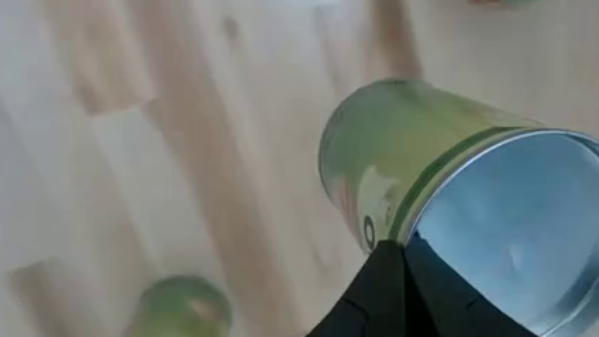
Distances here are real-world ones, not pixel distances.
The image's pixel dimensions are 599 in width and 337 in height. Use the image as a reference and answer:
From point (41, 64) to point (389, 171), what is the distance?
0.835ft

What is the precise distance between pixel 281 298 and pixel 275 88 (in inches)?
5.82

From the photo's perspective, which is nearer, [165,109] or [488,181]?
[488,181]

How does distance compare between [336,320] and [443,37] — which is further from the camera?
[443,37]

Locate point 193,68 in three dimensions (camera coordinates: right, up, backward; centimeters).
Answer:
(-6.5, 6.2, -29.8)

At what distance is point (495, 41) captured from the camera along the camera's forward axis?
0.857ft

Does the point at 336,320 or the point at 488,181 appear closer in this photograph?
the point at 336,320

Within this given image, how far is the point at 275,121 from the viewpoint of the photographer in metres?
0.307

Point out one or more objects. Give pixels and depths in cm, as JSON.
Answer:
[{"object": "green can", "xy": [484, 195], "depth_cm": 12.4}]

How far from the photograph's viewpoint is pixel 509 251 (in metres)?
0.127

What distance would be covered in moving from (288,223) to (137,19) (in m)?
0.159

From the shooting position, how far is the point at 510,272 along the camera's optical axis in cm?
12.8

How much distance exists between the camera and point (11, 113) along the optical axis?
0.971 feet

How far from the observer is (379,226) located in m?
0.114

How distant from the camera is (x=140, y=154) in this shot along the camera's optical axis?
30.5 centimetres

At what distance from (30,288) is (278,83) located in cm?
21.0

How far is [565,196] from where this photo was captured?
123mm

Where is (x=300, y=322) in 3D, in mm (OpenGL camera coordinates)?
(2, -113, -334)
